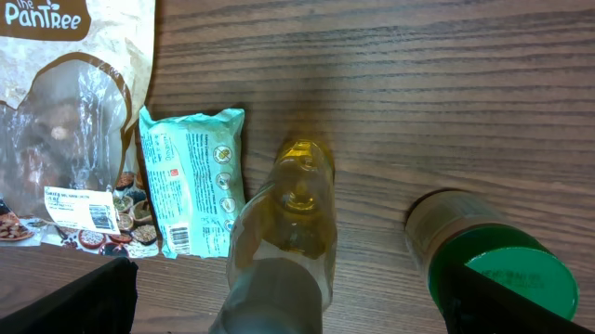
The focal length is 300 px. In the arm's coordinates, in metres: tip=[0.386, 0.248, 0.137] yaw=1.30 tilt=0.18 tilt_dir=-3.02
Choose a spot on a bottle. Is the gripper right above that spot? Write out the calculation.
Bottle: pixel (284, 231)
Spot straight below the gripper: (294, 275)
Offset right in the picture ~ -0.005 m
Offset up in the picture ~ 0.009 m
Picture right, in the arm's axes = (cos(yaw), sin(yaw)) = (cos(1.30), sin(1.30)) = (0.267, 0.964)
Picture up, in the arm's axes = (-sin(yaw), cos(yaw)) = (-0.964, 0.267)
Move = offset right * picture right + offset up * picture up = -0.005 * (0.267, 0.964) + 0.009 * (-0.964, 0.267) = (-0.010, -0.002) m
New position = tip + move = (0.386, 0.248) + (-0.010, -0.002) = (0.376, 0.246) m
Distance to move = sqrt((-0.010)**2 + (-0.002)**2) = 0.010 m
Lined up (within 0.02 m)? 0.010 < 0.02, so yes
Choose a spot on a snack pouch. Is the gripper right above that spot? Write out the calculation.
Snack pouch: pixel (191, 143)
Spot straight below the gripper: (294, 275)
Offset right in the picture ~ -0.080 m
Offset up in the picture ~ 0.019 m
Picture right, in the arm's axes = (cos(yaw), sin(yaw)) = (cos(1.30), sin(1.30)) = (0.267, 0.964)
Picture up, in the arm's axes = (-sin(yaw), cos(yaw)) = (-0.964, 0.267)
Move = offset right * picture right + offset up * picture up = -0.080 * (0.267, 0.964) + 0.019 * (-0.964, 0.267) = (-0.040, -0.072) m
New position = tip + move = (0.386, 0.248) + (-0.040, -0.072) = (0.346, 0.176) m
Distance to move = sqrt((-0.040)**2 + (-0.072)**2) = 0.082 m
Lined up (within 0.02 m)? 0.082 >= 0.02, so no
